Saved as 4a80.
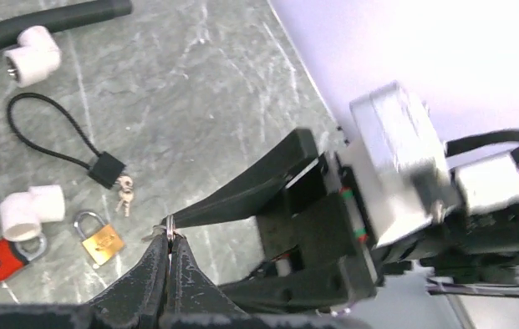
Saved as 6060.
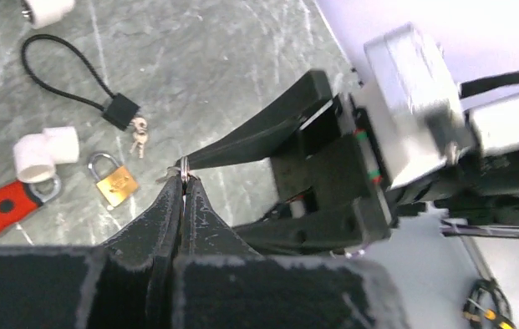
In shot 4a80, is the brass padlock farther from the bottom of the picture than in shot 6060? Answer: no
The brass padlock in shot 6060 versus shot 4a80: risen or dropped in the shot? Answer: risen
